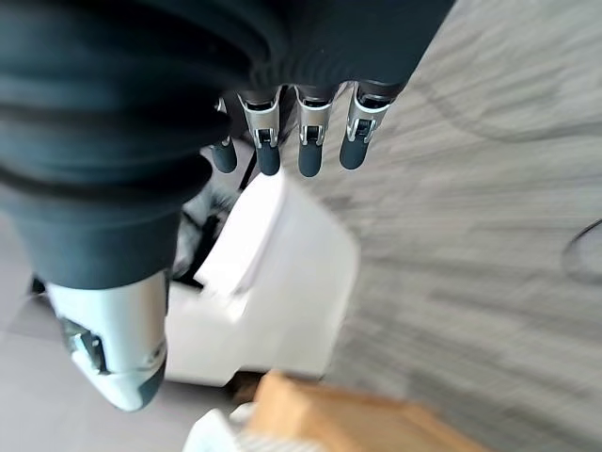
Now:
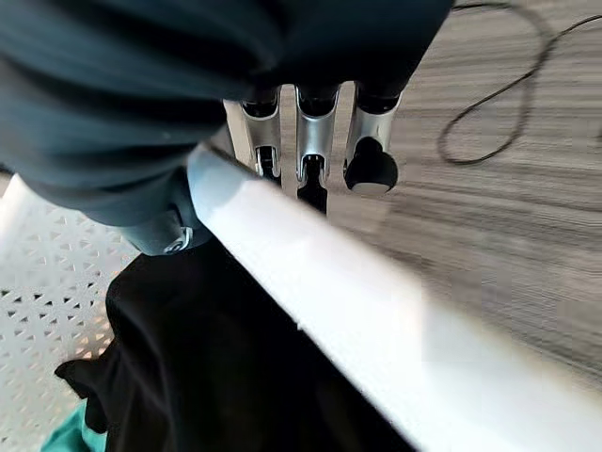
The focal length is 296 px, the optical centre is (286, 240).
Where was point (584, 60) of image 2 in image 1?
out of view
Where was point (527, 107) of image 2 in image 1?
out of view
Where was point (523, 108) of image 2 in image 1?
out of view
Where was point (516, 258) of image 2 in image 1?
out of view
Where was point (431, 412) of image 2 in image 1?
out of view
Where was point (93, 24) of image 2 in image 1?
on the gripper
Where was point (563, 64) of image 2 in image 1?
out of view
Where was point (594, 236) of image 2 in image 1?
out of view
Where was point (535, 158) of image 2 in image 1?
out of view
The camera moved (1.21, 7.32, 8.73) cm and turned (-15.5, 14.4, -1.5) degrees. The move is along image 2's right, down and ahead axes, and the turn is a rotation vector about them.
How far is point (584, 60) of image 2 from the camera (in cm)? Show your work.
Same point in image 1: out of view, so can't triangulate
Estimated depth ≈ 54.0 cm
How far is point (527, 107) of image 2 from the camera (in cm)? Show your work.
Same point in image 1: out of view, so can't triangulate
Estimated depth ≈ 58.6 cm
